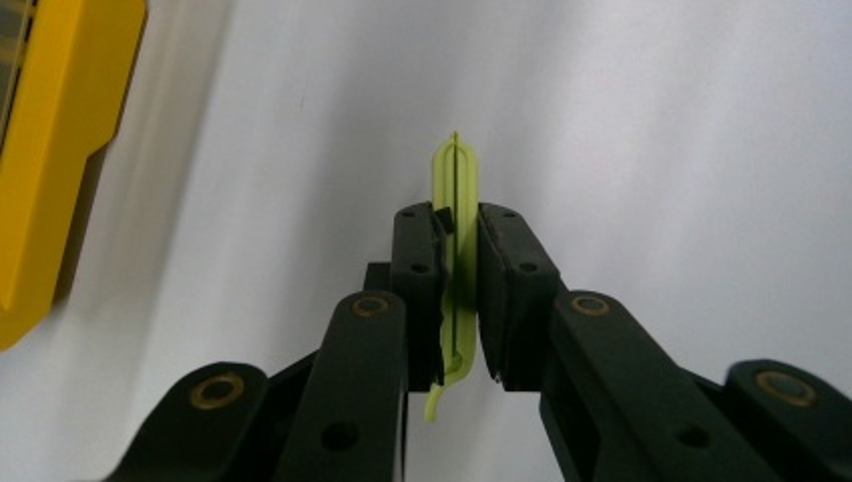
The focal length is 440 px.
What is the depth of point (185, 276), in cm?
15.7
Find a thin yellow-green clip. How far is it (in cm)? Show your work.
Location: (453, 161)
Edges: (449, 385), (458, 134)
Size in pixels = √((458 - 449)² + (385 - 134)²) = 251 px
Physical size ≈ 5.8 cm
Depth = focal length · physical size / size in pixels = 440 · 5.8 / 251 = 10.2 cm
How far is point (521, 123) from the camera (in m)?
0.136
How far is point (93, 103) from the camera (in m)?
0.147
